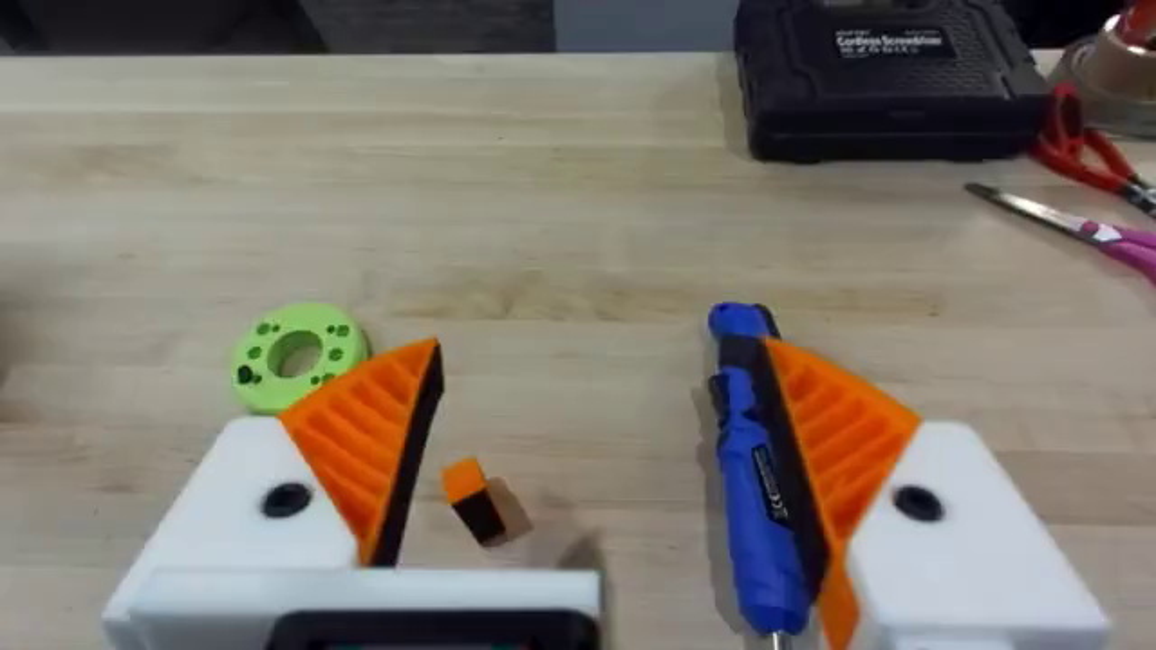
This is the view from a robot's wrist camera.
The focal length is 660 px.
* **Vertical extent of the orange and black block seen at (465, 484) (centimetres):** 8.6
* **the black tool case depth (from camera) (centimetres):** 51.1
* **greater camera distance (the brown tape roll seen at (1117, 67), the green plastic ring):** brown tape roll
